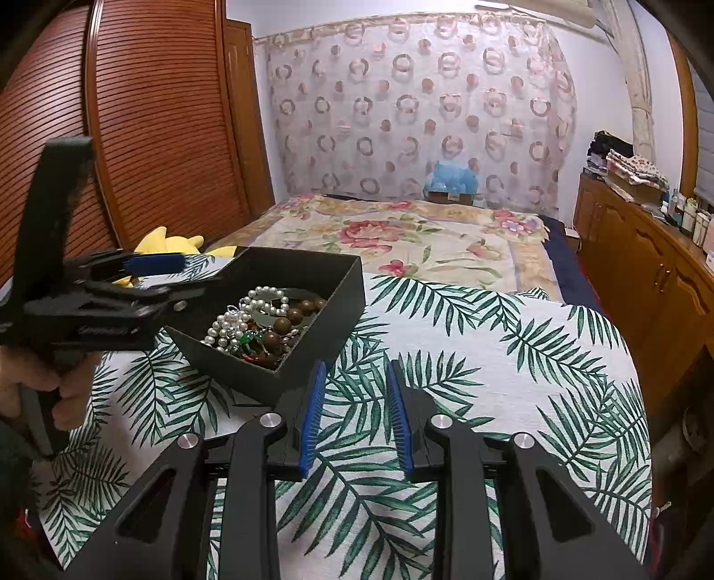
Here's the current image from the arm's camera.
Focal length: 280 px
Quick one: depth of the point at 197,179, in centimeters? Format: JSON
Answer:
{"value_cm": 97.8}
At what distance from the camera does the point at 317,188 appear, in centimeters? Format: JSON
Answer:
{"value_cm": 214.5}
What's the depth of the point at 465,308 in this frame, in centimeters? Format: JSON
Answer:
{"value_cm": 24.6}
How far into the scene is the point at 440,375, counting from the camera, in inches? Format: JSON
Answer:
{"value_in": 7.6}
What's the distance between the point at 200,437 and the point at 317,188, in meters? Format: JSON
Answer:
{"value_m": 2.312}
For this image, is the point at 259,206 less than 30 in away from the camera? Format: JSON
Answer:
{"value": false}
